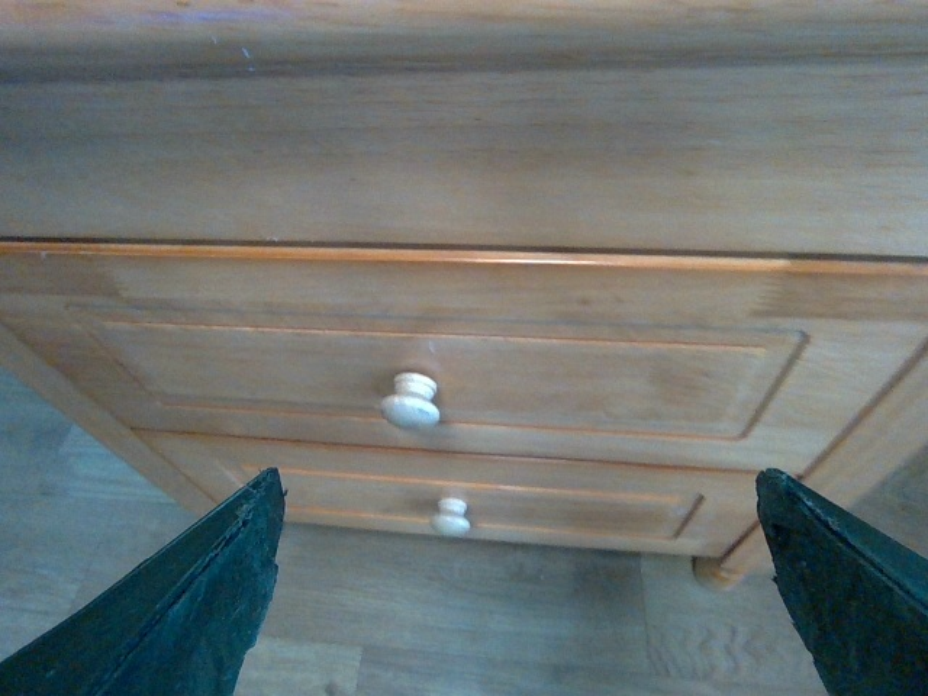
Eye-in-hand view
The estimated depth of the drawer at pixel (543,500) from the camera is 34.9 centimeters.
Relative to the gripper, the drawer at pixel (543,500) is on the right.
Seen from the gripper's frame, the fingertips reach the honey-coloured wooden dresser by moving 4.0 centimeters to the right, 1.9 centimeters up and 8.9 centimeters forward.
